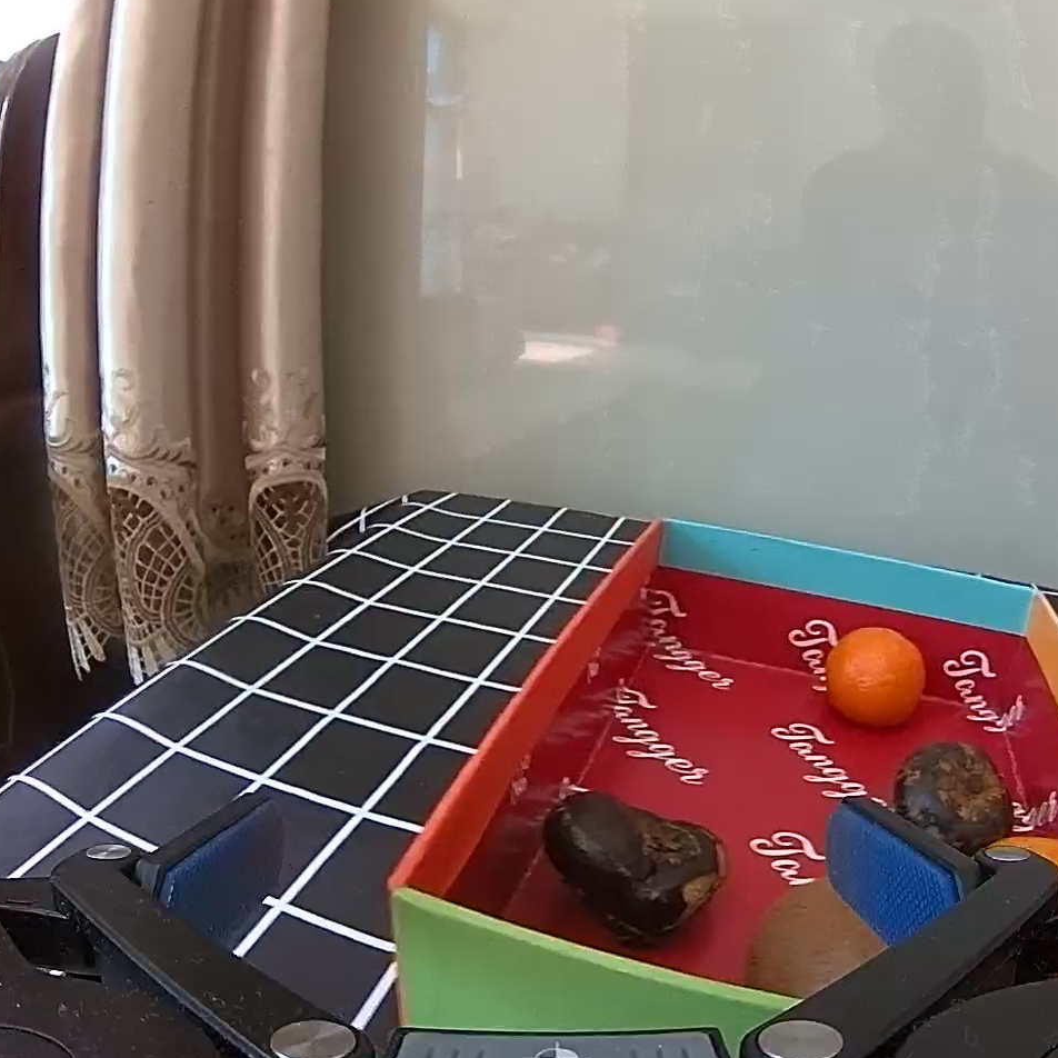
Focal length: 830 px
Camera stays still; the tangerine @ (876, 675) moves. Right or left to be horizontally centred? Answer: left
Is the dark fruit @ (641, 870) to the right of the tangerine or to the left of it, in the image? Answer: left
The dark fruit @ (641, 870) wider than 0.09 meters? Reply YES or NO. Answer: NO
